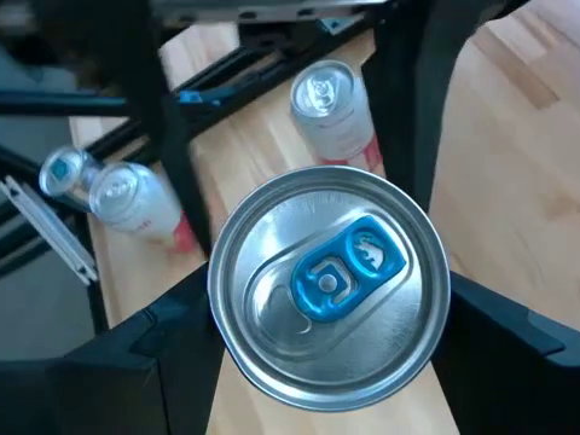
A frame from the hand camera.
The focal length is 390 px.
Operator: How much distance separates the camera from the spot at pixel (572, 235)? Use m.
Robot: It's about 0.335 metres away.
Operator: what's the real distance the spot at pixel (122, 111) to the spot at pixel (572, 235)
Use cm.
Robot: Around 46.1 centimetres.
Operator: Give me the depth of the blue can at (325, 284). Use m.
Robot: Approximately 0.085 metres.
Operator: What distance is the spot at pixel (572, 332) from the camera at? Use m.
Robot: It's about 0.066 metres away.
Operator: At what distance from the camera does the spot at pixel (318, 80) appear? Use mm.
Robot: Its depth is about 324 millimetres.
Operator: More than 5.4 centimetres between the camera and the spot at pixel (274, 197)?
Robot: yes
